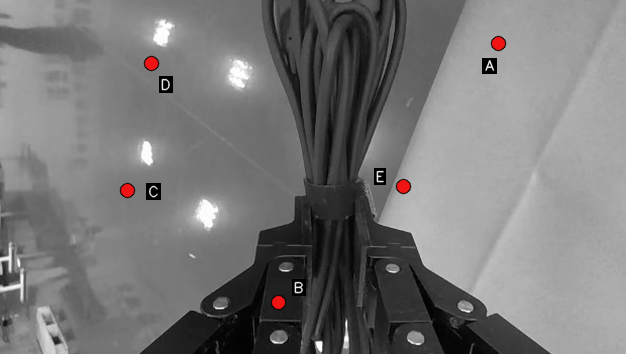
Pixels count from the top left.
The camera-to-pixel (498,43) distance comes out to 36.1cm.
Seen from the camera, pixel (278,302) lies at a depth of 10.5cm.
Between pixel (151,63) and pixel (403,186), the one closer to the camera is pixel (403,186).
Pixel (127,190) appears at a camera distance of 87.6cm.
